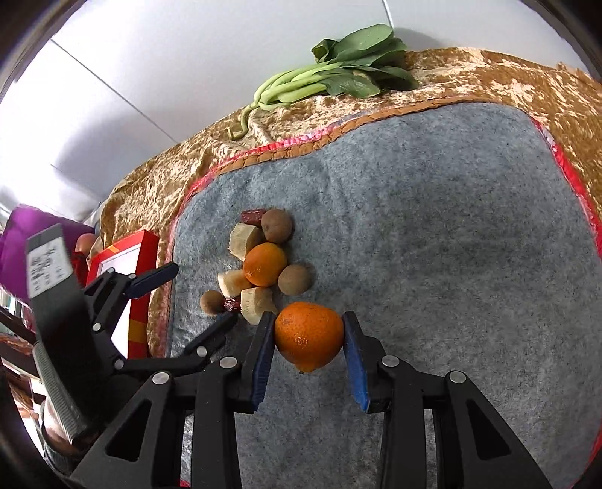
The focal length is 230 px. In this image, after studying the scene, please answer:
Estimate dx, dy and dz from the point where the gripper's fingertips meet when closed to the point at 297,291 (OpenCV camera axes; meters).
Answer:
(-0.008, -0.013, 0.028)

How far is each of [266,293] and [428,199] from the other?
0.13m

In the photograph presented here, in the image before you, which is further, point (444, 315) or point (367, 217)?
point (367, 217)

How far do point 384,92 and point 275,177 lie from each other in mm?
153

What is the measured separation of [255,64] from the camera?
215 mm

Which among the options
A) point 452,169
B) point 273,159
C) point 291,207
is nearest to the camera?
point 452,169

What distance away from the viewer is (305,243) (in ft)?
0.56

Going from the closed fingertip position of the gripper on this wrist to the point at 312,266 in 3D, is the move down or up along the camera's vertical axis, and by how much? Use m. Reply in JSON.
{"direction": "up", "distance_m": 0.031}

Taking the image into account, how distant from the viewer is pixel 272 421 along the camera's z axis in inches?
5.25

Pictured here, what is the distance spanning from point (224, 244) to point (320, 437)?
17.6 centimetres

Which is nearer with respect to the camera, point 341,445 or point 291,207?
point 341,445

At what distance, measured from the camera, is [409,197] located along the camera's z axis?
0.464ft

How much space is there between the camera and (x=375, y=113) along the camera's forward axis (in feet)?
0.54

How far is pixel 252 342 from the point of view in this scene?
0.293ft

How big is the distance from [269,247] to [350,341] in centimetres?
9.4

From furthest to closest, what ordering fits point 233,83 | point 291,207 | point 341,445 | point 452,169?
point 233,83 > point 291,207 > point 452,169 > point 341,445

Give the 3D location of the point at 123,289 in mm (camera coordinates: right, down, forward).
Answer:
(-151, 26, 145)

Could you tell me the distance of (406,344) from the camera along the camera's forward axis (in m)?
0.12

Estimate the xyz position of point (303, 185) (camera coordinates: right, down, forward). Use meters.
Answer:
(-0.003, -0.058, 0.178)

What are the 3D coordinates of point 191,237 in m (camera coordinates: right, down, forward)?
(-0.120, -0.022, 0.218)

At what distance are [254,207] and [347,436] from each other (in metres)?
0.20

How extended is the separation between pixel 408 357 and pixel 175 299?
22.2 cm

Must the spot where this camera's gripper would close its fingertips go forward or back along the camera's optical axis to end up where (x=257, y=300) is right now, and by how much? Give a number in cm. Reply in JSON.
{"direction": "forward", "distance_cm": 3.3}

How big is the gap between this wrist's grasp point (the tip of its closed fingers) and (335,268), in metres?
0.05

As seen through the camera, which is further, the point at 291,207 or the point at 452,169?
the point at 291,207

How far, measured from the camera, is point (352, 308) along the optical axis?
14.8 centimetres

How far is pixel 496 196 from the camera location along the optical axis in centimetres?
11.5
